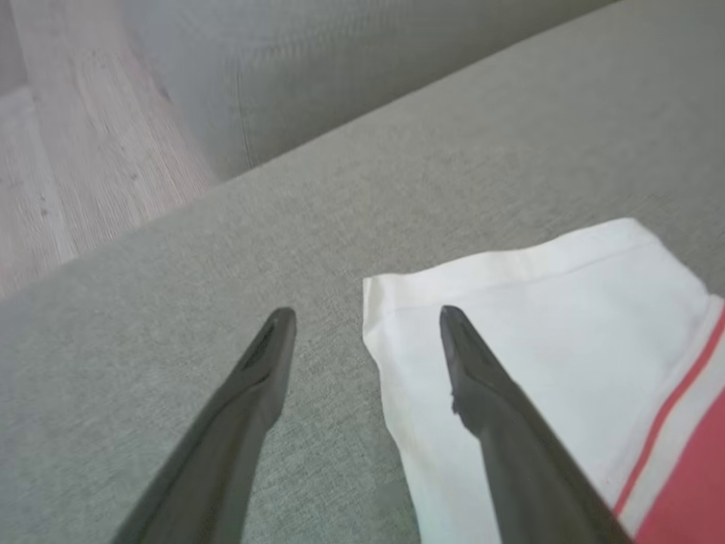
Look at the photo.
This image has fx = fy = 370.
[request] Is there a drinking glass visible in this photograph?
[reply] No, there is no drinking glass visible in the photograph.
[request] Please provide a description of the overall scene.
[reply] Two dark gripper fingers extend from the lower edge over a grey, fabric-like surface. A piece of white fabric with red areas lies at the lower right. Pale, wood-like flooring is visible in the upper left corner, beside another grey, fabric-covered form.
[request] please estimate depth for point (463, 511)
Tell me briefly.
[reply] Estimated at 13cm.
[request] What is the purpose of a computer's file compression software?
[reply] It reduces the size of files so that they take up less storage space and can be transferred more quickly.
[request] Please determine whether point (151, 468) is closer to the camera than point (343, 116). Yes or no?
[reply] Yes
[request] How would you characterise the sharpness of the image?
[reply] Somewhat soft and slightly blurred.
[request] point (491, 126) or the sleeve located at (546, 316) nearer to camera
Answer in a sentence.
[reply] That would be the sleeve located at (546, 316).
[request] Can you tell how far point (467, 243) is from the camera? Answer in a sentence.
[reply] It's about 18cm away.
